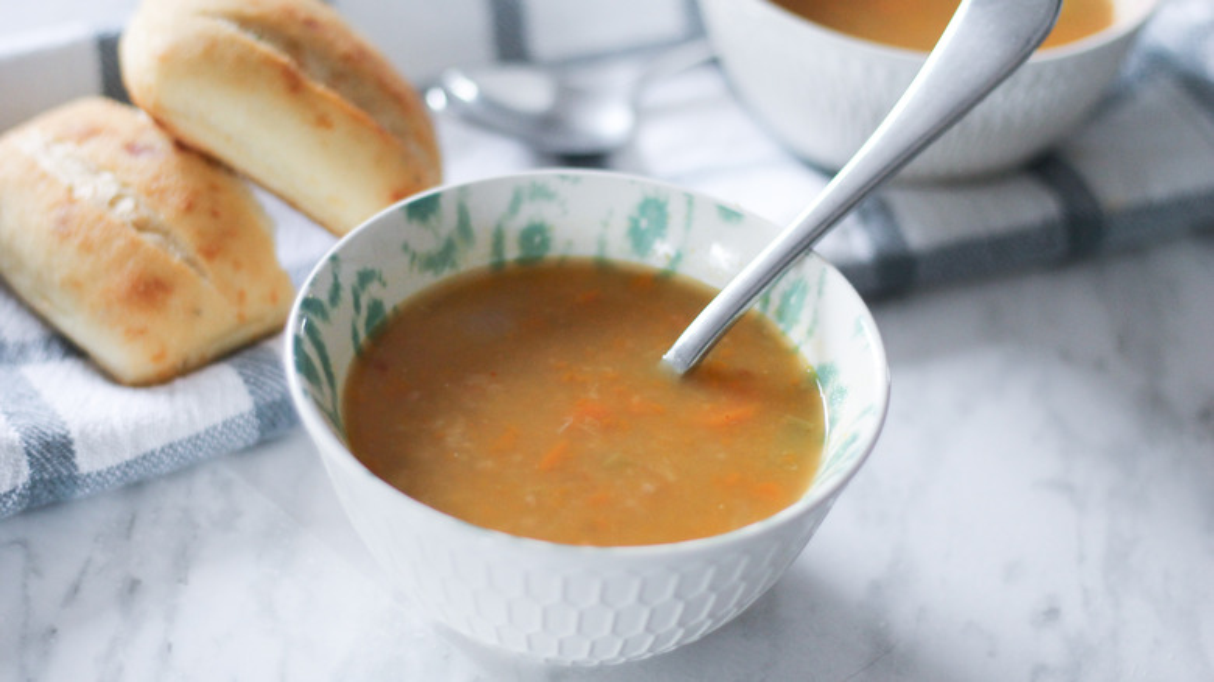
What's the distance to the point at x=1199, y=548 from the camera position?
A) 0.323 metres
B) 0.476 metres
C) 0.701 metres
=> B)
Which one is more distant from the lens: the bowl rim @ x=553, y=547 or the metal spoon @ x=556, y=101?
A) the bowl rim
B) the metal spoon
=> B)
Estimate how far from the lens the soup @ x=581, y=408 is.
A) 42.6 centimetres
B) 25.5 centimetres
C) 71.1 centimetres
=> A)
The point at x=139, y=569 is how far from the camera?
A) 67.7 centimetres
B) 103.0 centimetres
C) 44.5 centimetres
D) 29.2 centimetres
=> C)
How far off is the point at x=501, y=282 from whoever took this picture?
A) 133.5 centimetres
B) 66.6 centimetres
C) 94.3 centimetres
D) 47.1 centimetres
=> D)
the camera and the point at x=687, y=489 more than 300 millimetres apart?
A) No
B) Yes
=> B)
